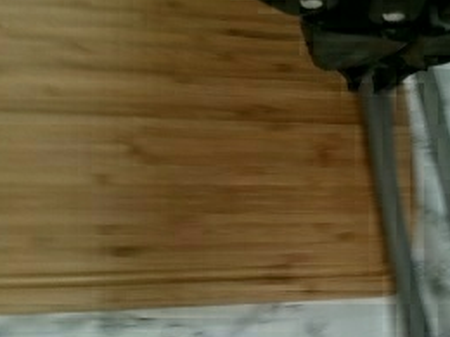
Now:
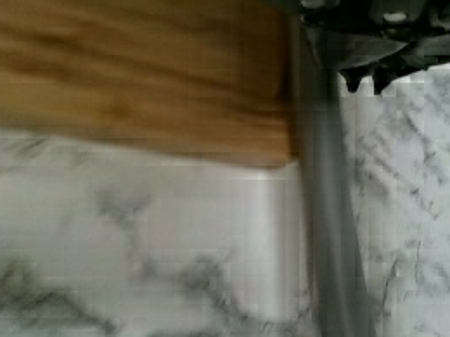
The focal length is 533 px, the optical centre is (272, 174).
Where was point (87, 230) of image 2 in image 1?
out of view
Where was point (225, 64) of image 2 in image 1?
[353, 252]
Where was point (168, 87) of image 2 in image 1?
[328, 272]
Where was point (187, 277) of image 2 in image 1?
out of view
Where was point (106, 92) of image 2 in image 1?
[303, 282]
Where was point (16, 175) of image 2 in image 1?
[271, 323]
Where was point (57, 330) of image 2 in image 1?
out of view
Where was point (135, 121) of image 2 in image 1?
[317, 292]
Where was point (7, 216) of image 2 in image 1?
out of view
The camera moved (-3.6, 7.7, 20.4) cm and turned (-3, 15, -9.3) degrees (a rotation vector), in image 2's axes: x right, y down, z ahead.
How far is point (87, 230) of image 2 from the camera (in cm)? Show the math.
In image 1: out of view, so can't triangulate
Depth: about 17.2 cm
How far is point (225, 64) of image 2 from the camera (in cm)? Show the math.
In image 1: (353, 252)
Lens distortion: small
Corrected for the turn = (353, 252) rotated by (3, -15, 9.3) degrees = (202, 224)
Parallax in y = 224 - 64 = 160 px
Pixels from centre = 224 - 174 = 50 px
Depth = (focal length * move down - pixels from centre * move ahead) / parallax = (533 * 7.7 - 50 * 20.4) / 160 = (4104.1 - 1020) / 160 = 3084.1 / 160 = 19.3 cm
